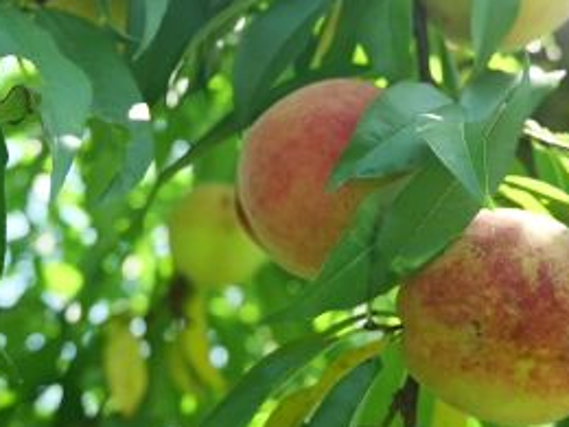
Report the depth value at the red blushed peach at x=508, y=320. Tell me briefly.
Somewhere near 737 millimeters.
